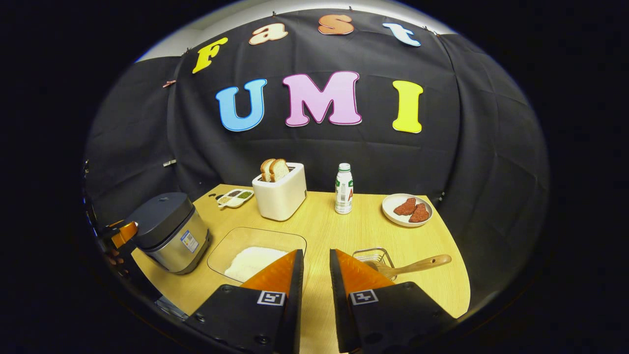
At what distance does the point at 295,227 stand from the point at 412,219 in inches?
16.09

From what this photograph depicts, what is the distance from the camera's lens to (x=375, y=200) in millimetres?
639

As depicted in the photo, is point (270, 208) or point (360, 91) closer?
point (270, 208)

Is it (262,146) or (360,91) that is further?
(262,146)

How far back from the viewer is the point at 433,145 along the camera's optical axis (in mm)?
638

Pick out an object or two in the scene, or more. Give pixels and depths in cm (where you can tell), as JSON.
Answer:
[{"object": "toaster", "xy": [281, 196], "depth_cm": 49.7}, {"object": "wire chopstick holder", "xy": [372, 256]}, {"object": "desk", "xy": [344, 221], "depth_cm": 52.7}, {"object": "wooden spoon", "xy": [413, 267], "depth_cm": 16.8}]

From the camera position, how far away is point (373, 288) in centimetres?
7.0

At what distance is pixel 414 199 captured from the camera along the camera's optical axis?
551 millimetres

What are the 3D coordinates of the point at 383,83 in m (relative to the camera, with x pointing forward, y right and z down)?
(0.562, 0.330, -0.536)

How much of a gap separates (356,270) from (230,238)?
34.3 centimetres

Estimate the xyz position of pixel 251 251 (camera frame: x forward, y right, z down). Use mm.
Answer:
(352, -169, 210)

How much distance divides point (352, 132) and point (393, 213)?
1.479ft

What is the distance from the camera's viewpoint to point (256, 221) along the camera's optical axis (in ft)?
1.737

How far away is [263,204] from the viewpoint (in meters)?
0.513

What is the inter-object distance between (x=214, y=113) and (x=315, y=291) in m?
1.000

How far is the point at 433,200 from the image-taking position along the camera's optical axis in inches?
30.04

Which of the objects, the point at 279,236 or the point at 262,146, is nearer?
the point at 279,236

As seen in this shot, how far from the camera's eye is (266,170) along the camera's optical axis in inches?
20.02
